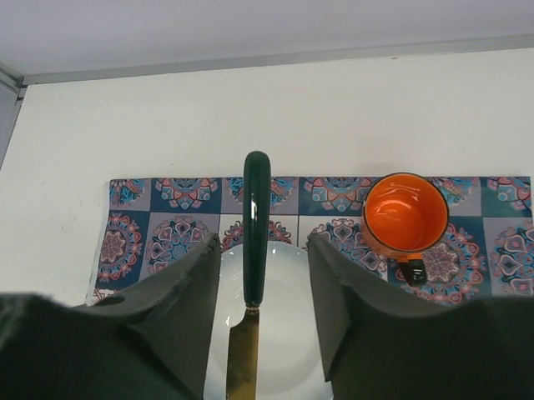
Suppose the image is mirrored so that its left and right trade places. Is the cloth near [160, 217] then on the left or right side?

Right.

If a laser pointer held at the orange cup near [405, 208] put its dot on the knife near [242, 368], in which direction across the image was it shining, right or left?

Left.

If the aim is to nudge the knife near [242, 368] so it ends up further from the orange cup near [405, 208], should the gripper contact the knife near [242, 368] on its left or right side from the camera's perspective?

Right.

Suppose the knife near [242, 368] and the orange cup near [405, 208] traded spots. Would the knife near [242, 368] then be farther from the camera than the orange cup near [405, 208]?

Yes.

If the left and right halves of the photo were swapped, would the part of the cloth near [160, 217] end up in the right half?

Yes.

